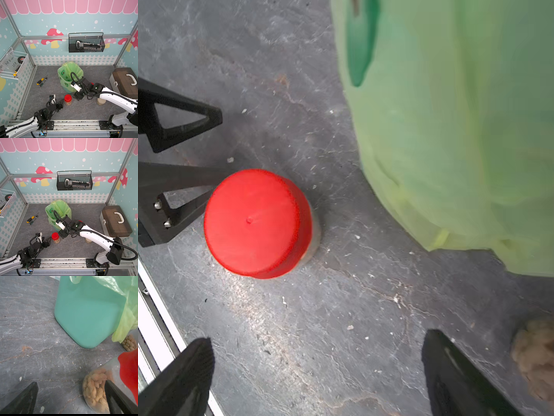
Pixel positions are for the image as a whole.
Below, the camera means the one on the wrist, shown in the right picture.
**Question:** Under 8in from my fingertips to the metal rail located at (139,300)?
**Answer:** No

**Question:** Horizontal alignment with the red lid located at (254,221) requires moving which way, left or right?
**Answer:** Left

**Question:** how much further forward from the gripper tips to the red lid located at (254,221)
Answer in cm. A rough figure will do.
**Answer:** Approximately 8cm

